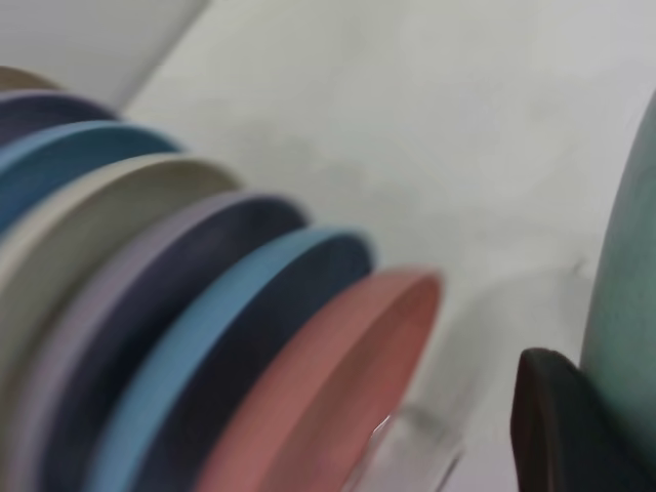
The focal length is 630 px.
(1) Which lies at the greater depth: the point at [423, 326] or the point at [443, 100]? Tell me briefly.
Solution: The point at [443, 100] is farther.
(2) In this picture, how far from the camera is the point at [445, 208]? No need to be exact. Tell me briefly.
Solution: Its depth is about 43 cm.
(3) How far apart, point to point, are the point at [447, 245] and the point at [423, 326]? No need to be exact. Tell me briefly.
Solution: approx 13 cm
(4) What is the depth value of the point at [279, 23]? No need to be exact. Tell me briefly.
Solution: Somewhere near 48 cm.
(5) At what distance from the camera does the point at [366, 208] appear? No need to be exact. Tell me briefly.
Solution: It's roughly 43 cm from the lens.
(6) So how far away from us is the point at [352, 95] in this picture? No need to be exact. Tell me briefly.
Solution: Around 46 cm.
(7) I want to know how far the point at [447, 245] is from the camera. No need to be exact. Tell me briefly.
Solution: Around 42 cm.
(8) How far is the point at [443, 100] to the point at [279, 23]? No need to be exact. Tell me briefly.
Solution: 14 cm
